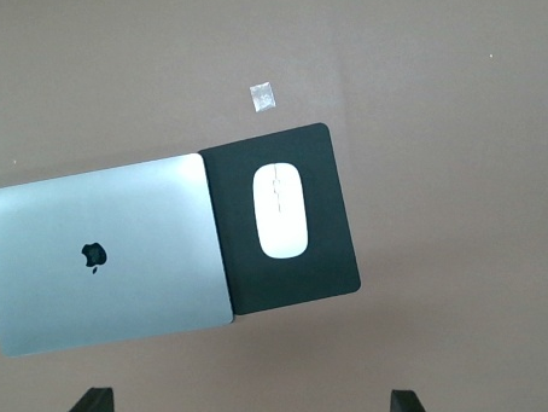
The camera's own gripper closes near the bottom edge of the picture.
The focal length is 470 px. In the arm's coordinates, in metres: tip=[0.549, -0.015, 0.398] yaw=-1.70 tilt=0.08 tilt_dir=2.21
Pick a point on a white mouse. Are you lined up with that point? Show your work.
White mouse: pixel (277, 189)
Spot straight below the gripper: (294, 226)
Error right in the picture ≈ -0.020 m
Error up in the picture ≈ 0.046 m
Picture right, in the arm's axes = (cos(yaw), sin(yaw)) = (cos(-1.70), sin(-1.70)) = (-0.129, -0.992)
Picture up, in the arm's axes = (-sin(yaw), cos(yaw)) = (0.992, -0.129)
Move = error right × picture right + error up × picture up = -0.020 × (-0.129, -0.992) + 0.046 × (0.992, -0.129) = (0.048, 0.014) m
New position = tip + move = (0.549, -0.015) + (0.048, 0.014) = (0.597, -0.001) m
Length of the move = √(0.048² + 0.014²) = 0.050 m
Lined up (within 0.02 m)? 0.050 ≥ 0.02, so no
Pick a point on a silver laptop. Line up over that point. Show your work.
Silver laptop: pixel (103, 255)
Spot straight below the gripper: (294, 226)
Error right in the picture ≈ -0.230 m
Error up in the picture ≈ -0.029 m
Picture right, in the arm's axes = (cos(yaw), sin(yaw)) = (cos(-1.70), sin(-1.70)) = (-0.129, -0.992)
Picture up, in the arm's axes = (-sin(yaw), cos(yaw)) = (0.992, -0.129)
Move = error right × picture right + error up × picture up = -0.230 × (-0.129, -0.992) + (-0.029) × (0.992, -0.129) = (0.001, 0.232) m
New position = tip + move = (0.549, -0.015) + (0.001, 0.232) = (0.550, 0.217) m
Length of the move = √(0.001² + 0.232²) = 0.232 m
Lined up before moving (within 0.02 m)? 0.232 ≥ 0.02, so no
